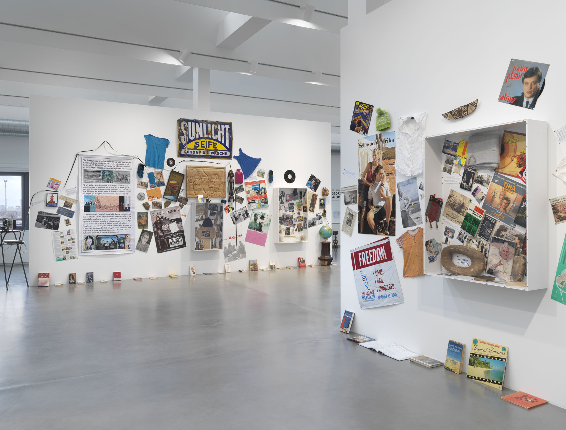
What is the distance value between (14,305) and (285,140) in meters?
5.82

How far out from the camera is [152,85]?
9.81 m

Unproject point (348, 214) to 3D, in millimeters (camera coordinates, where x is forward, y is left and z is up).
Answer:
(4715, -693, 4)

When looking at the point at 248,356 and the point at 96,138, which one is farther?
the point at 96,138

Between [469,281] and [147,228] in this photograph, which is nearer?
[469,281]

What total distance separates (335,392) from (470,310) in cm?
124

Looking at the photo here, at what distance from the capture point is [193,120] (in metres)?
8.63

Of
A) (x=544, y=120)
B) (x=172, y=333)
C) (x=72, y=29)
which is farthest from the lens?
(x=72, y=29)

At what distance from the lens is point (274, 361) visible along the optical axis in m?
3.81

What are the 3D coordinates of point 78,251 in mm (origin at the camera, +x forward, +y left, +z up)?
(7766, 3534, -629)

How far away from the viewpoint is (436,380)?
11.0 feet

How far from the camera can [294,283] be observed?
763 centimetres

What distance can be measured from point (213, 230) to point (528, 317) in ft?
20.9

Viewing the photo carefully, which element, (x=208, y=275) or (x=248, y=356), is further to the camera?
(x=208, y=275)

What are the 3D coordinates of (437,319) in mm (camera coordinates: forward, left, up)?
(3750, -1288, -872)

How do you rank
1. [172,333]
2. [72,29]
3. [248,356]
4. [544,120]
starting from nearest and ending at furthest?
[544,120]
[248,356]
[172,333]
[72,29]

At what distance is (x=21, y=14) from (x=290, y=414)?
7.18 metres

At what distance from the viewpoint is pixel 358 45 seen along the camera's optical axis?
4633mm

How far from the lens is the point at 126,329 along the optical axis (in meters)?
4.81

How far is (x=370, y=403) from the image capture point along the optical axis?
299 cm

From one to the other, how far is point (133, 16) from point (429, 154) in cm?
569

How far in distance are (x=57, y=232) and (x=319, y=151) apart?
5.52 metres

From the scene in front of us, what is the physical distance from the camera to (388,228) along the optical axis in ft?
13.9
